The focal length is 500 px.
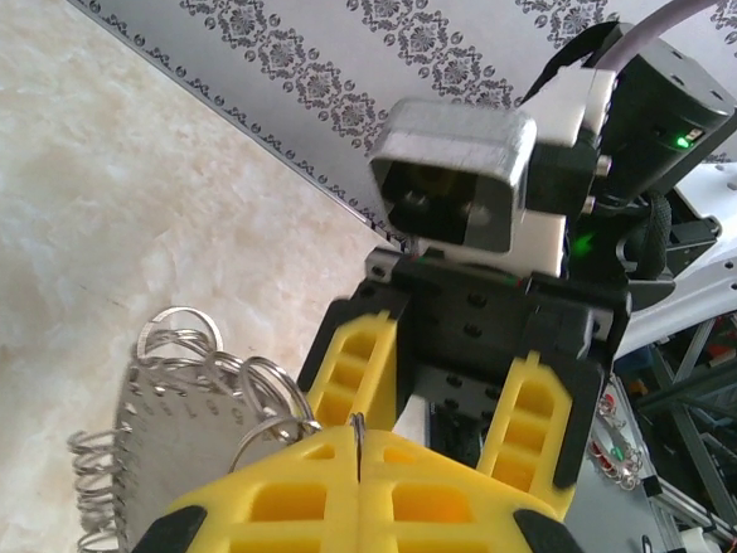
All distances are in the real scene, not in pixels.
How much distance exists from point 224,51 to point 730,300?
609 mm

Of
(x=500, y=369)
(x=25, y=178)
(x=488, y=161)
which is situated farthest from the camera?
(x=25, y=178)

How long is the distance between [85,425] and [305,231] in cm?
32.6

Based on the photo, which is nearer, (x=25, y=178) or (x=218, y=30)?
(x=25, y=178)

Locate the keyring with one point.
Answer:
[169,441]

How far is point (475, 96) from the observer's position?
0.65m

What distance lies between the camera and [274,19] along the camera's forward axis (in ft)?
1.96

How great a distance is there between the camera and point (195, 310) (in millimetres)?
403

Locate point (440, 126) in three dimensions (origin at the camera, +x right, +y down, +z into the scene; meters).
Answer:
(0.019, -0.041, 0.135)

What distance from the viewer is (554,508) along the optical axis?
0.13m

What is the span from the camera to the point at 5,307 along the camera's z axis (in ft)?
1.00

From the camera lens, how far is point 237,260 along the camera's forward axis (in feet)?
1.54

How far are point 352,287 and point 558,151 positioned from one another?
0.45m

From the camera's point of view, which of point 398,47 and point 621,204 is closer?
point 621,204

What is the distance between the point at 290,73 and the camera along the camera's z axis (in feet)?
2.10

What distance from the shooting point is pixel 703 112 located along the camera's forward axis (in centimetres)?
18.2

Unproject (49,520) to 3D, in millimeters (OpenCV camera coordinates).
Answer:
(-172, 132, 260)

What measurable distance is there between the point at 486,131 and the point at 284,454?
95mm
